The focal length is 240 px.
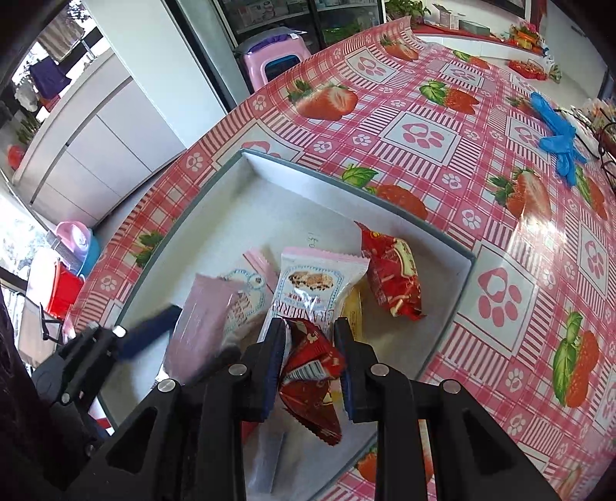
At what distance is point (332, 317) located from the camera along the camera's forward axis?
122 millimetres

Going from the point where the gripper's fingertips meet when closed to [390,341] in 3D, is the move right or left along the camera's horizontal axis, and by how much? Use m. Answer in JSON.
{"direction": "right", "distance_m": 0.050}

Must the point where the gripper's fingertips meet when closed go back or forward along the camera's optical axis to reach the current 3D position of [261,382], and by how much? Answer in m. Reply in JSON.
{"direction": "back", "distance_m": 0.052}

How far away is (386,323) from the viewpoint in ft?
0.476

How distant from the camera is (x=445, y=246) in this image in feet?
0.422

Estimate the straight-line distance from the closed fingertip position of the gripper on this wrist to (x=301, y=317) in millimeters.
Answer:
10

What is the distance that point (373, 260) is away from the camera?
13.1cm

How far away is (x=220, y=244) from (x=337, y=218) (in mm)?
101

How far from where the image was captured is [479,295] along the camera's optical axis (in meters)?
0.139

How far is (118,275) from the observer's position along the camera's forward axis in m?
0.177

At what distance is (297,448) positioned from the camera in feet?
0.414

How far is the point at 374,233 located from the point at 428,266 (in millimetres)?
51

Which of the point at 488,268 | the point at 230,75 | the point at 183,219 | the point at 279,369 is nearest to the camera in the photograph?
the point at 279,369

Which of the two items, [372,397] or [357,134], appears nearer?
[372,397]

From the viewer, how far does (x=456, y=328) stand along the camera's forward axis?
0.446ft

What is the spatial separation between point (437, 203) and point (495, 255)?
0.213 feet

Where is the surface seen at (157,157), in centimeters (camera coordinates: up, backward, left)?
(58.1, -100.6, 83.3)

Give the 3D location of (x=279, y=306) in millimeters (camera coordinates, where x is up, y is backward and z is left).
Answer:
(-24, -132, 17)

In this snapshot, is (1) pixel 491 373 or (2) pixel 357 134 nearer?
(1) pixel 491 373

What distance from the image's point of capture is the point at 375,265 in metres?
0.130

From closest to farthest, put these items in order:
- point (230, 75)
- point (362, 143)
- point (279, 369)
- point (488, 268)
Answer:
point (279, 369)
point (488, 268)
point (362, 143)
point (230, 75)

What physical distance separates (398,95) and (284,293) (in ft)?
0.924

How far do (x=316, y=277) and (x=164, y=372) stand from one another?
121 millimetres

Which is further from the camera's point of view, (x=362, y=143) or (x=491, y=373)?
(x=362, y=143)

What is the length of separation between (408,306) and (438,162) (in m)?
0.150

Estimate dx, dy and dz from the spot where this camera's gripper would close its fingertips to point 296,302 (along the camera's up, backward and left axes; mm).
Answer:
(15, 0, 9)

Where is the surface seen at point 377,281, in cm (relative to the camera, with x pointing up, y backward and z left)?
(-1.0, -12.9, -3.8)
